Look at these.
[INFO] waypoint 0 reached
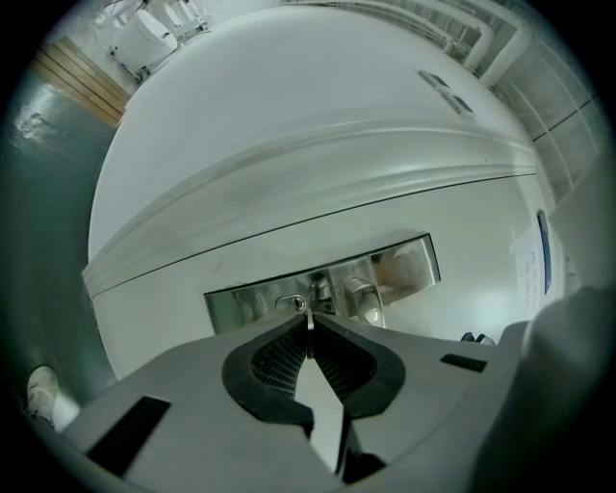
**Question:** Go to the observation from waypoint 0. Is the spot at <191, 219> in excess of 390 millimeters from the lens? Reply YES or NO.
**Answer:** NO

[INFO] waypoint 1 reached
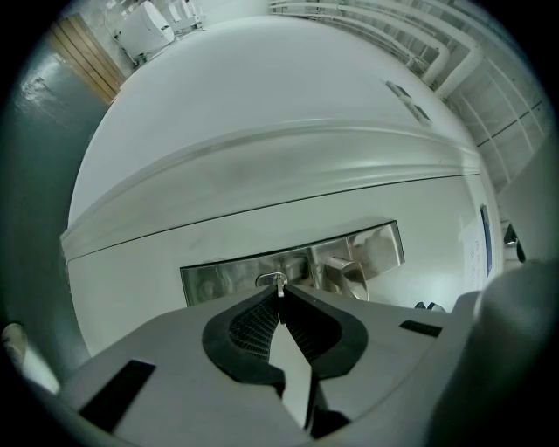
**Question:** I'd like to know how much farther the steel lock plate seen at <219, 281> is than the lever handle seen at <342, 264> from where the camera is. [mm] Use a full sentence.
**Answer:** The front-to-back separation from the lever handle seen at <342, 264> back to the steel lock plate seen at <219, 281> is 37 millimeters.

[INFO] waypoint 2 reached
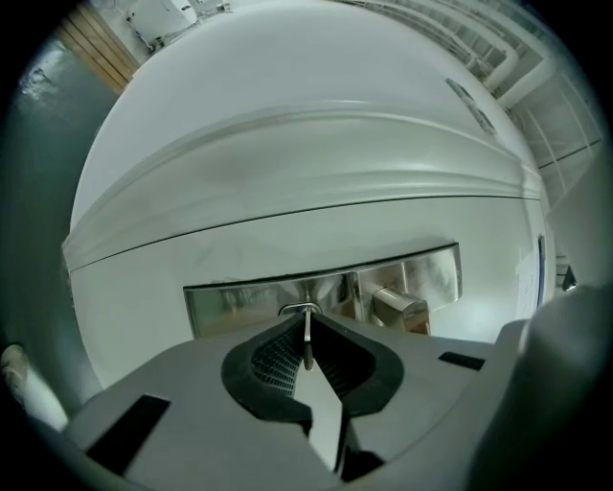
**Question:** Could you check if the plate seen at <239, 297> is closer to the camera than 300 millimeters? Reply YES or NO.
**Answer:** YES

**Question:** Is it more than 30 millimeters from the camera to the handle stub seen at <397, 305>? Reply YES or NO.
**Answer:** YES

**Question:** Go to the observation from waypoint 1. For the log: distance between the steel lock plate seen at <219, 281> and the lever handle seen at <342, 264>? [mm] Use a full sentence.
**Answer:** In the real scene, the steel lock plate seen at <219, 281> and the lever handle seen at <342, 264> are separated by 138 millimeters, point to point.

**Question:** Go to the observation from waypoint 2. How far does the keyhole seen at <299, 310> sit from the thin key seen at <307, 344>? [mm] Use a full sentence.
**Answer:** distance from the thin key seen at <307, 344> to the keyhole seen at <299, 310> is roughly 28 millimeters

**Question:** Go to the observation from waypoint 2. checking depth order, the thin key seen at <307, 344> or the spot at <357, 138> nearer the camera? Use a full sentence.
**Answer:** Of the thin key seen at <307, 344> and the spot at <357, 138>, the lower depth value goes to the thin key seen at <307, 344>.

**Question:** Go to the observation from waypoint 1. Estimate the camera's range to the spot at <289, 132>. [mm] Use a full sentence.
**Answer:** The depth at the spot at <289, 132> is 159 millimeters.

